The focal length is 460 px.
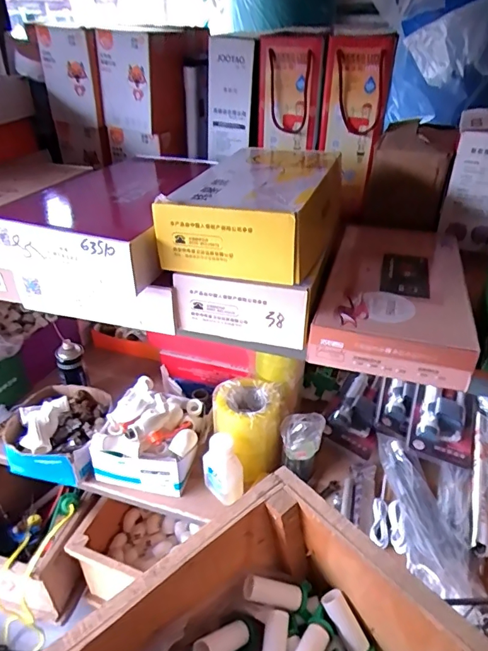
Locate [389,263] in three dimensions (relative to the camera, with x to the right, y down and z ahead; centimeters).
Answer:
(21.3, -9.0, 66.8)

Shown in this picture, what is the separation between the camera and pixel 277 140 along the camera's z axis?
0.878m

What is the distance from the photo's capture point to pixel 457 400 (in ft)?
3.618

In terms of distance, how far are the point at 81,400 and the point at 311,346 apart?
73.8 cm

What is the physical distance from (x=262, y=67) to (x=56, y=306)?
54.3 cm

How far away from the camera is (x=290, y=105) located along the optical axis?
86.9 centimetres

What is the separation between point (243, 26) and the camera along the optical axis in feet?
5.053

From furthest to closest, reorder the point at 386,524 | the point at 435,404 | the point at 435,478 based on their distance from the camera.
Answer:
the point at 435,404 > the point at 435,478 > the point at 386,524

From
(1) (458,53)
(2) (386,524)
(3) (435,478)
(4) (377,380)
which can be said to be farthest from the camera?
(1) (458,53)

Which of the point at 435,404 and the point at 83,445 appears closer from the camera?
the point at 83,445

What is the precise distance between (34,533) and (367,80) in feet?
4.191

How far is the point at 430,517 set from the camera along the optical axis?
2.905 feet

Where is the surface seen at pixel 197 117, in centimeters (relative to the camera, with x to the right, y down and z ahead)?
(-8.9, -39.5, 87.1)

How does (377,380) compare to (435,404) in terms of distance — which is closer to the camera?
(435,404)

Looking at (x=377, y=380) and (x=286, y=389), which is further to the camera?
(x=377, y=380)

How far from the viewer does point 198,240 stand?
1.726ft

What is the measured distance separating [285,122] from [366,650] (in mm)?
810

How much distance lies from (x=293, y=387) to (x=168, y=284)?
498 millimetres

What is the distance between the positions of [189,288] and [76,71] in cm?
51.4

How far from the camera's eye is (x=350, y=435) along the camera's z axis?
3.435ft

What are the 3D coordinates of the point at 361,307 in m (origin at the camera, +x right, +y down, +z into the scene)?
(0.145, -0.022, 0.564)

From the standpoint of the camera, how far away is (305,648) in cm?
42.9

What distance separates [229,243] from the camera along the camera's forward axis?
514 mm
